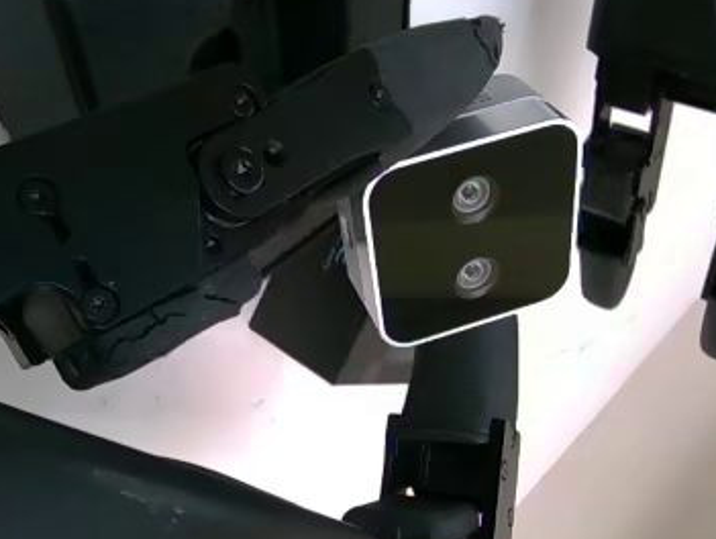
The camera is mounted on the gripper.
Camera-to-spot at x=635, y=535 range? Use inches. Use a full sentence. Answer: From the lens, the spot at x=635, y=535 is about 25.6 inches away.
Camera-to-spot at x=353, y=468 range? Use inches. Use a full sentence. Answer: From the lens, the spot at x=353, y=468 is about 13.9 inches away.
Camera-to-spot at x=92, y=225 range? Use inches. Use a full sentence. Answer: From the lens, the spot at x=92, y=225 is about 3.1 inches away.
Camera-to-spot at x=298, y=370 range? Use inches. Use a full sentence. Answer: From the lens, the spot at x=298, y=370 is about 11.0 inches away.
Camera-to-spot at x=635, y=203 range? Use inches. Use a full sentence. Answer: From the lens, the spot at x=635, y=203 is about 11.2 inches away.
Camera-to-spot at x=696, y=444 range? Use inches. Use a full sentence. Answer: From the lens, the spot at x=696, y=444 is about 26.9 inches away.
